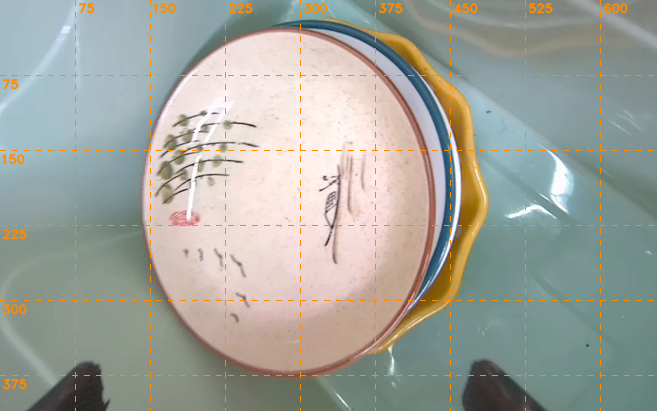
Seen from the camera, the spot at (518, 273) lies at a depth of 25.1 cm.
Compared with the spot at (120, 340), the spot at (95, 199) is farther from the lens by 3.5 cm.
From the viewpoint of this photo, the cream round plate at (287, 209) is 24.4 cm away.
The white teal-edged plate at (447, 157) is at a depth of 21.3 cm.
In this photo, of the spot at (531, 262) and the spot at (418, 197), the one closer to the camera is the spot at (418, 197).
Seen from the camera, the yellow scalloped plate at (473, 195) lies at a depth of 23.0 cm.
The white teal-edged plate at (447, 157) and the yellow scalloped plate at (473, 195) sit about 3.0 cm from each other.
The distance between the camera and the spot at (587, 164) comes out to 23.0 cm.
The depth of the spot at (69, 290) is 20.6 cm.
